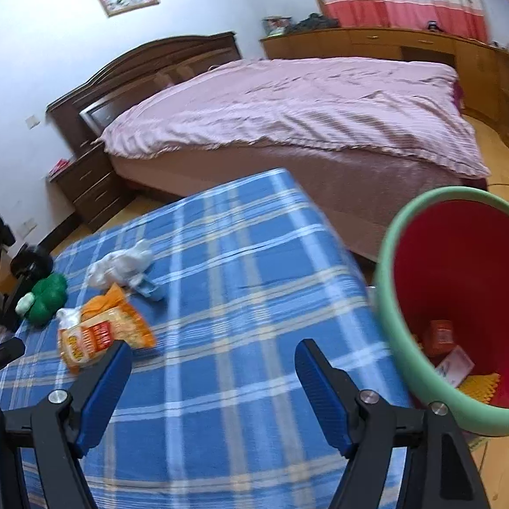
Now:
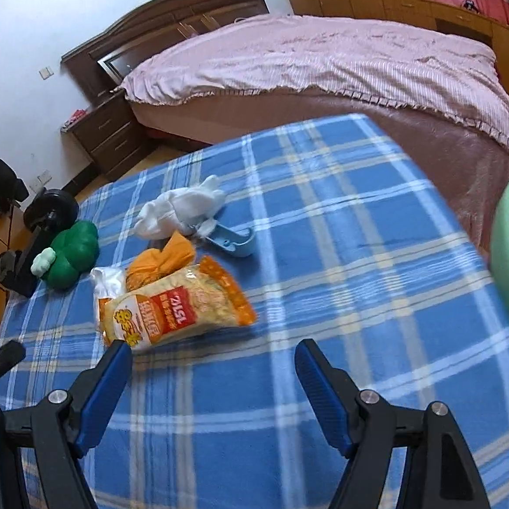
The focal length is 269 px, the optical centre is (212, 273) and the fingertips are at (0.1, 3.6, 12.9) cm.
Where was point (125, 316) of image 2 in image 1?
[73, 340]
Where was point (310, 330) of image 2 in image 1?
[194, 351]
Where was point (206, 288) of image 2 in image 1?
[124, 321]
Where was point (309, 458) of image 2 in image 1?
[188, 441]
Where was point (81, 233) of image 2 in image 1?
[54, 283]
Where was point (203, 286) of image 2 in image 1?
[122, 320]
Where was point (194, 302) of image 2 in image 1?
[114, 331]
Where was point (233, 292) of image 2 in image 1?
[141, 325]
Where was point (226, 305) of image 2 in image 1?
[136, 333]
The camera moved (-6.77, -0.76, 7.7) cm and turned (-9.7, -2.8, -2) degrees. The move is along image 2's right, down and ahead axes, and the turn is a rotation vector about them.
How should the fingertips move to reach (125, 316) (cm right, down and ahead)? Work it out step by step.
Same point in image 1: (73, 340)
Lens distortion: too large to triangulate
Depth by eye ≈ 16.7 cm
Right of the camera ≈ -5.6 cm
Down from the camera ≈ 2.8 cm
Offset = (right, down, depth) − fingertips = (-5.6, 2.8, 16.7) − (0.1, 3.6, 12.9) = (-5.7, -0.8, 3.8) cm
Would closing now pinch that exact spot? no
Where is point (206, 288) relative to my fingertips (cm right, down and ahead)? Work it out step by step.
Same point in image 1: (124, 321)
Lens distortion: too large to triangulate
Depth by eye ≈ 16.5 cm
Right of the camera = (x − centre x) × depth / focal length = (206 − 212) × 16.5 / 269 = -0.4 cm
Down from the camera = (y − centre y) × depth / focal length = (288 − 273) × 16.5 / 269 = 0.9 cm
Offset = (right, down, depth) − fingertips = (-0.4, 0.9, 16.5) − (0.1, 3.6, 12.9) = (-0.5, -2.7, 3.6) cm
Would closing now pinch that exact spot? no
